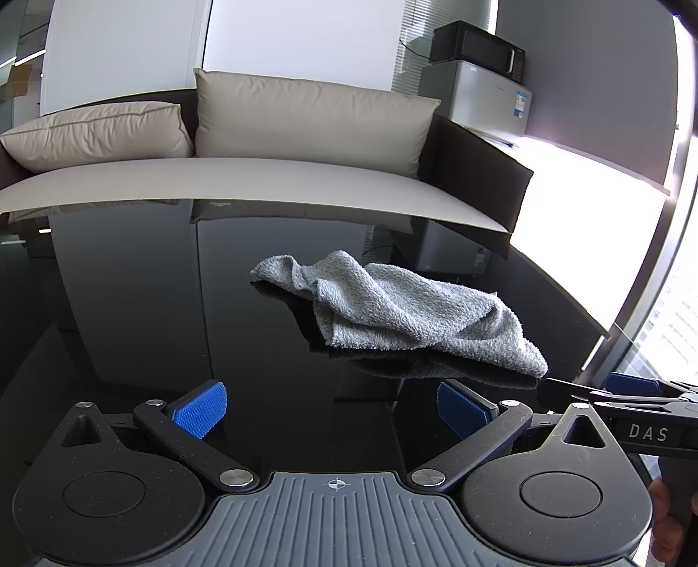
Query: Find the depth of point x=292, y=80. [centimetres] Return JSON.
Result: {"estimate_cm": 105.2}
Query: For point x=408, y=182 and point x=384, y=82, whose distance to the camera is larger? Return JSON.
Result: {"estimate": "point x=384, y=82"}
Query: Which is at less depth: point x=313, y=237 or point x=215, y=378? Return JSON.
Result: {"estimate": "point x=215, y=378"}
Query: Give me the range from the camera to point x=132, y=248. [centimetres] Return JSON.
Result: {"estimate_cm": 35.2}
Query: What's the depth of point x=308, y=87 in this frame, in centimetres? Return JSON.
Result: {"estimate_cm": 105.2}
